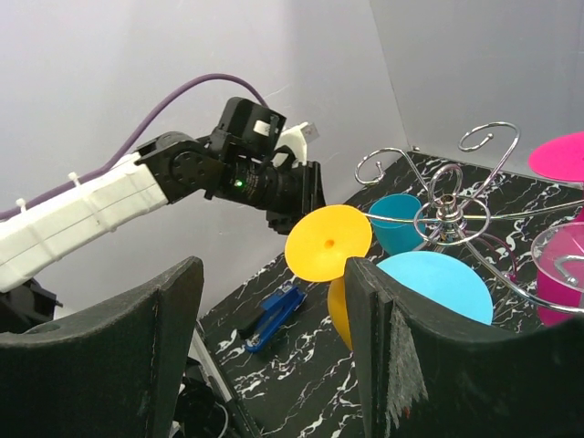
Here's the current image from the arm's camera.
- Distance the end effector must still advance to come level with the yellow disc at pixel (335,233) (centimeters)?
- Estimated 10.1 cm.
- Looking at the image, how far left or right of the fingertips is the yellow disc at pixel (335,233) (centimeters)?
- Maybe 4.5 cm right.
